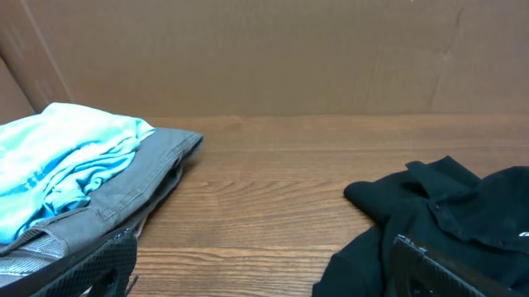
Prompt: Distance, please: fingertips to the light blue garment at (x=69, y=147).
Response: 31.2 cm

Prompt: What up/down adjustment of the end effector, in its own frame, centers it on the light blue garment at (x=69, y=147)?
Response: down by 6.0 cm

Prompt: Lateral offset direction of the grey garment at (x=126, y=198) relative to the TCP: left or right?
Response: left

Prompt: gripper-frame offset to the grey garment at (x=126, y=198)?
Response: left by 14.8 cm; down by 9.9 cm; forward by 16.0 cm

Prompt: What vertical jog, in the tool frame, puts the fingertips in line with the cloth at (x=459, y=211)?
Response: down by 13.5 cm

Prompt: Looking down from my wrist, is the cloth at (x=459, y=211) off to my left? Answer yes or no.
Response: no

